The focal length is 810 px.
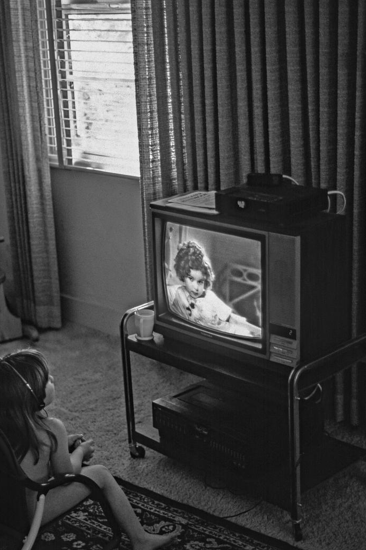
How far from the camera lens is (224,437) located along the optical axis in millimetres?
2655

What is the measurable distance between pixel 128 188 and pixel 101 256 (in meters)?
0.45

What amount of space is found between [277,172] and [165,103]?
2.12 ft

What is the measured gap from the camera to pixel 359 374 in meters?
3.07

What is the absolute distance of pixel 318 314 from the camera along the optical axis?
2546 millimetres

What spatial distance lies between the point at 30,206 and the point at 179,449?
180 cm

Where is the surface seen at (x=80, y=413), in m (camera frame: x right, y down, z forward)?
(-0.43, 0.58, 3.39)

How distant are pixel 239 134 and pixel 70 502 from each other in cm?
156

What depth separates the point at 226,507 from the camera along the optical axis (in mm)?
2707

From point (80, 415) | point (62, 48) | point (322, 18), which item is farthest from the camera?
point (62, 48)

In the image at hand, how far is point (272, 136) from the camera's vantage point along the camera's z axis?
9.97 feet

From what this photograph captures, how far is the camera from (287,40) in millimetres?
2893

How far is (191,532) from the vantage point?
258 cm

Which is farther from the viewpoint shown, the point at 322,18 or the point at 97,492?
the point at 322,18

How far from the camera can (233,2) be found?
3.03 metres

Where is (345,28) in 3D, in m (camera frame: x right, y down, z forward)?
(0.54, -0.83, 2.73)

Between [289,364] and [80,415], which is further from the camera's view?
[80,415]

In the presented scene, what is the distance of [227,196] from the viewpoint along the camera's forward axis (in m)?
2.61

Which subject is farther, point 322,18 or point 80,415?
point 80,415

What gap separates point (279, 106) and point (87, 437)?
4.82 feet

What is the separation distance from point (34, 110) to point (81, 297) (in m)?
1.01

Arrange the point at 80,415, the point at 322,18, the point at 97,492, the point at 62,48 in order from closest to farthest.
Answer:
the point at 97,492
the point at 322,18
the point at 80,415
the point at 62,48

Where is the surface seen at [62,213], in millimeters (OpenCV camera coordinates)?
(-637, -328, 4294)
